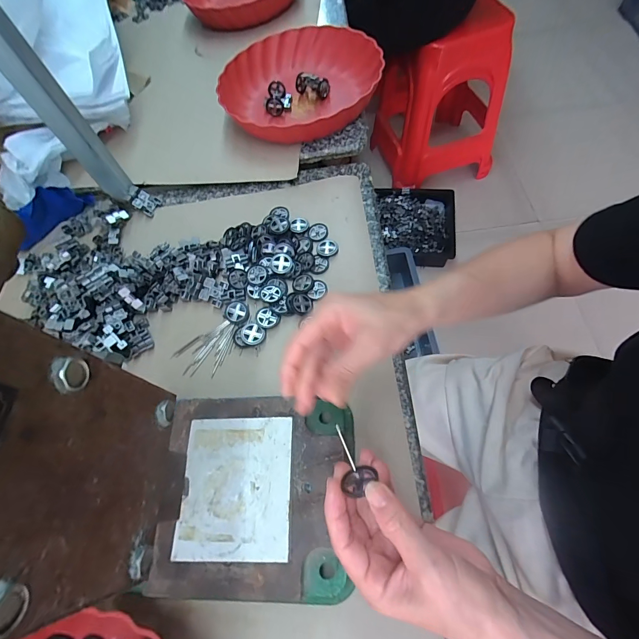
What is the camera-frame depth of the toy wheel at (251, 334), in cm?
39.0
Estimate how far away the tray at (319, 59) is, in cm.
52.7
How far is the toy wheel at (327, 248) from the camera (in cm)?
43.2
